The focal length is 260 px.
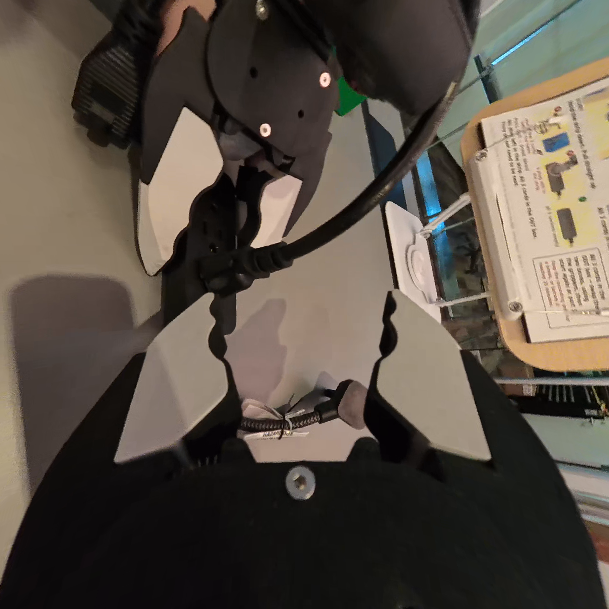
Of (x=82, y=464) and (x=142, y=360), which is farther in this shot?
(x=142, y=360)

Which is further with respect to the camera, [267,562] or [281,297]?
[281,297]

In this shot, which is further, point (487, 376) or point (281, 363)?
point (281, 363)

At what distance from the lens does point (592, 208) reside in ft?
0.94

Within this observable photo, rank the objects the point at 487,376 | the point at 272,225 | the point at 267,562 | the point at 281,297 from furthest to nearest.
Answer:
the point at 281,297
the point at 272,225
the point at 487,376
the point at 267,562

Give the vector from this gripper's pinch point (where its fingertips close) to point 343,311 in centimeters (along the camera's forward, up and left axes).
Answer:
(15.2, -1.4, -4.7)

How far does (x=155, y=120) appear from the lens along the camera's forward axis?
0.11 metres

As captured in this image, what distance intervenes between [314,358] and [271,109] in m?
0.20

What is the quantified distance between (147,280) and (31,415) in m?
0.08

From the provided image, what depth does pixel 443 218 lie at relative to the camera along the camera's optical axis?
0.43m

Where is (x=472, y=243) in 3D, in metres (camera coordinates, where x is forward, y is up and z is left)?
(3.948, 0.938, -2.590)

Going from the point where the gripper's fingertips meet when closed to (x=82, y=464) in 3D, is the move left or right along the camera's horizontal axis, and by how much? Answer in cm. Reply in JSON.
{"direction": "left", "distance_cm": 4.8}

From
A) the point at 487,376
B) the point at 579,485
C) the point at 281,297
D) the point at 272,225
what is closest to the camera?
the point at 487,376

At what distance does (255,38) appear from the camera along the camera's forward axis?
0.371ft

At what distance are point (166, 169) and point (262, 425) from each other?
166mm

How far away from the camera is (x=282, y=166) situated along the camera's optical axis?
0.16m

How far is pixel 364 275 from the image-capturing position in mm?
341

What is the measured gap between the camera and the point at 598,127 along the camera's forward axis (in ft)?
0.94

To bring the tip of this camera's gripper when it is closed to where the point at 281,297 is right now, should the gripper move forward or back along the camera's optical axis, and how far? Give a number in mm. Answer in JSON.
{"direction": "forward", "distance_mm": 90}

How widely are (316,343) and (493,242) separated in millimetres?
252

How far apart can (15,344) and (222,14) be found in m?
0.17

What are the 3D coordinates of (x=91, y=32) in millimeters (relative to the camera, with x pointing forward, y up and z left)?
(165, 175, 137)

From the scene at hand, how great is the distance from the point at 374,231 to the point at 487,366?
410.1 centimetres

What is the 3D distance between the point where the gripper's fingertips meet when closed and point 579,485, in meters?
4.38

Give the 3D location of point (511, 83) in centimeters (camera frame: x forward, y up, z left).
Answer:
(315.4, 272.3, -255.8)

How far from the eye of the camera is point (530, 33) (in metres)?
2.65

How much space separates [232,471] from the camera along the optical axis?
52 mm
